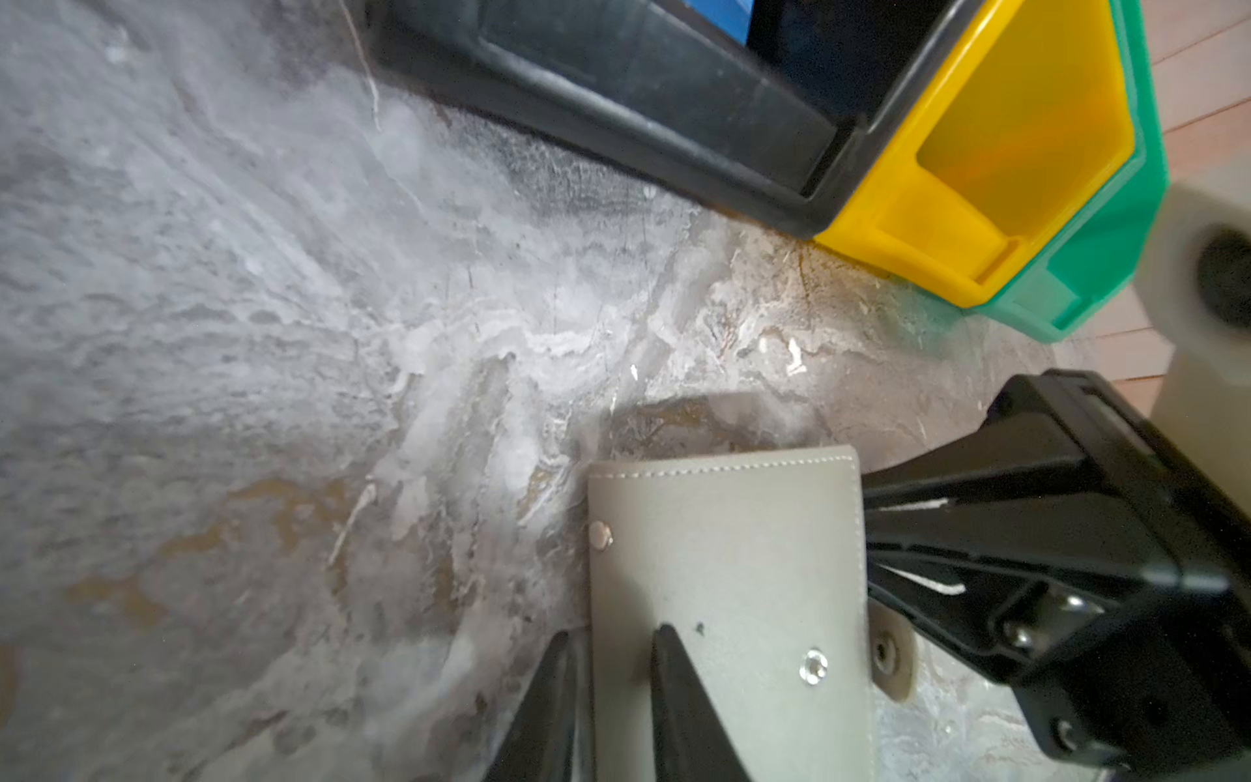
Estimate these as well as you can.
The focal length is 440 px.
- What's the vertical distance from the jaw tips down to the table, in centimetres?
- 1.6 centimeters
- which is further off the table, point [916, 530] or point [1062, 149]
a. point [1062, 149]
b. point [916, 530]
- a. point [1062, 149]
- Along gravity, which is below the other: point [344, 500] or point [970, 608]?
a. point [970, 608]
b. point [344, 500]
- b. point [344, 500]
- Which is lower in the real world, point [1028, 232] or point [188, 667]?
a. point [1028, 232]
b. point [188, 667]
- b. point [188, 667]
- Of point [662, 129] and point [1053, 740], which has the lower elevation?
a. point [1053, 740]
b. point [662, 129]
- b. point [662, 129]
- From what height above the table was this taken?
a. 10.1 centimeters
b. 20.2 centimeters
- a. 10.1 centimeters
